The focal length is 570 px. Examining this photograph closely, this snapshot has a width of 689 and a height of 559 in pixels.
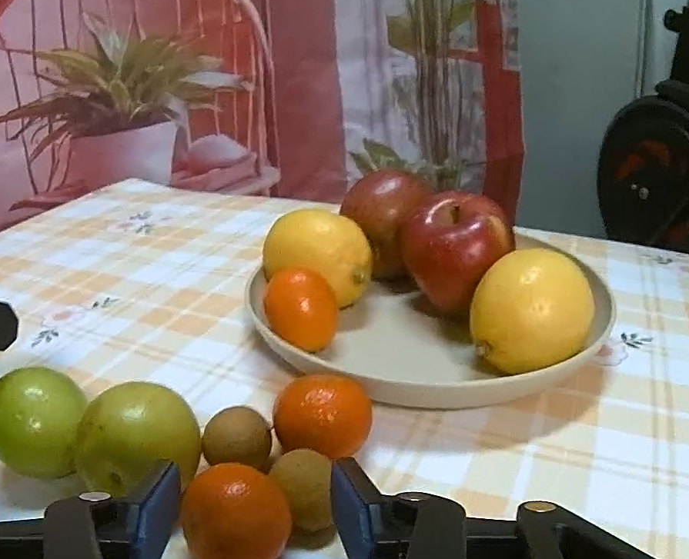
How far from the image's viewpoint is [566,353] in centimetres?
23.4

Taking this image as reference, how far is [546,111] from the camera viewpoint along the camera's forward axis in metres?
1.43

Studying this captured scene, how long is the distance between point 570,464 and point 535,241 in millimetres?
180

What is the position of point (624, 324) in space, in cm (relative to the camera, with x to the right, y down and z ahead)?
(16.4, 2.2, 30.6)

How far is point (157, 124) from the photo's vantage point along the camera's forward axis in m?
0.70

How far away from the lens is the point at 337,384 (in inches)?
8.32

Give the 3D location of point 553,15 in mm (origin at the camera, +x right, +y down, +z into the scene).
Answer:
(568, -698, 1336)

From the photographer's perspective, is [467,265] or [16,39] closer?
[467,265]

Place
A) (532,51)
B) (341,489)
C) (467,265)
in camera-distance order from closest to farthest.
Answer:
1. (341,489)
2. (467,265)
3. (532,51)

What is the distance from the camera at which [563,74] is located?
1.40 metres

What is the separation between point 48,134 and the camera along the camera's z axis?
0.63 meters

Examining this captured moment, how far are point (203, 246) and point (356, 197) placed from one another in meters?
0.15

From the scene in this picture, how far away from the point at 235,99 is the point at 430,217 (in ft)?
1.76

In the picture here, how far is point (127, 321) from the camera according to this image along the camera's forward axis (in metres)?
0.33

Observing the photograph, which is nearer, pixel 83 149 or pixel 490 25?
pixel 83 149

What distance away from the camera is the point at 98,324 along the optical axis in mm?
326

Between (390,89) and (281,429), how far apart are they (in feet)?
2.50

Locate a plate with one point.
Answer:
[425, 367]
